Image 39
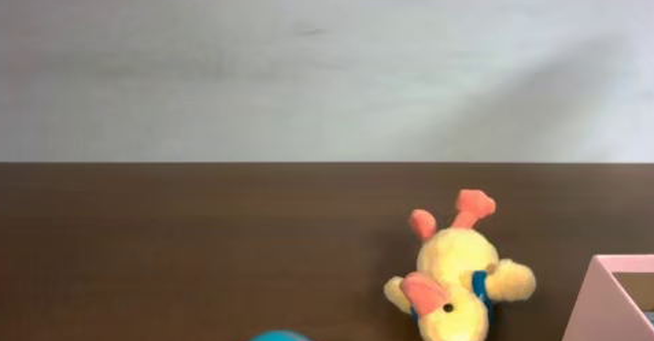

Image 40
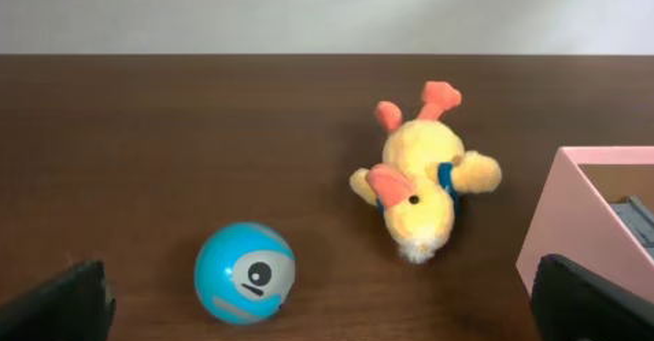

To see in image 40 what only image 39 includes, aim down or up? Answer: up
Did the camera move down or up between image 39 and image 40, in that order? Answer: down
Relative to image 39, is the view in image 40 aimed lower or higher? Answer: lower
